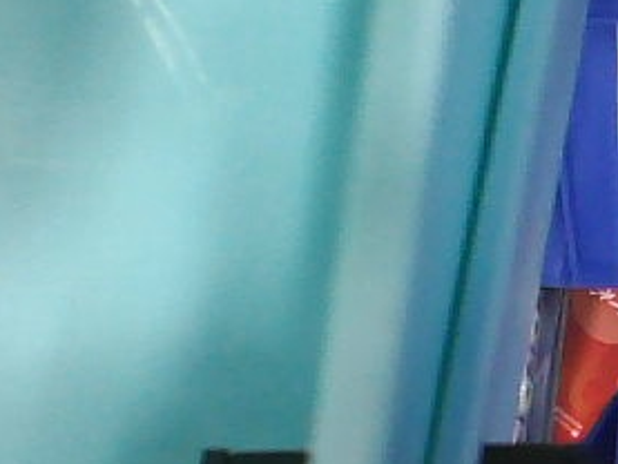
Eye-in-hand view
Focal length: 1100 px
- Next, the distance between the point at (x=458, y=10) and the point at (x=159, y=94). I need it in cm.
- About 12.9 centimetres
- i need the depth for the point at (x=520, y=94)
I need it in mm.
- About 104 millimetres
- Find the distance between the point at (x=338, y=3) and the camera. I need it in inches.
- About 8.3 inches
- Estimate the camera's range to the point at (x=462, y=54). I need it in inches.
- About 3.8 inches
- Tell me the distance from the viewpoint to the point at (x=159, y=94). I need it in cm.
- About 21.5 centimetres
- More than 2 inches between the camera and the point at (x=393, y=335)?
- Yep
